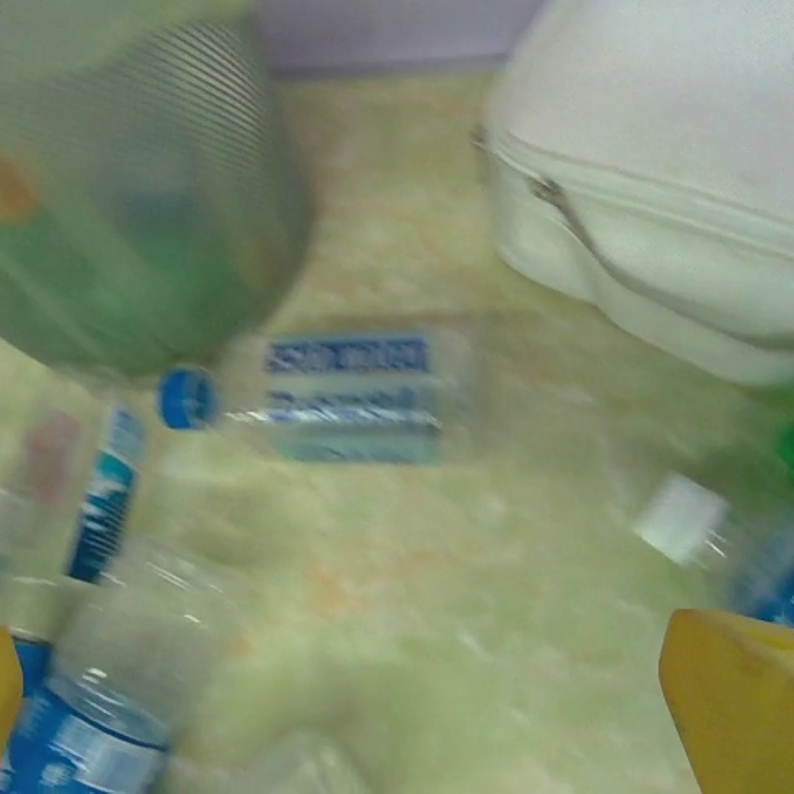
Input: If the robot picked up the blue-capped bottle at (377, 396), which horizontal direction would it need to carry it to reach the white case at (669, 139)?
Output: right
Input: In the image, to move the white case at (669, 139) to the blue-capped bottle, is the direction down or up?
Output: down
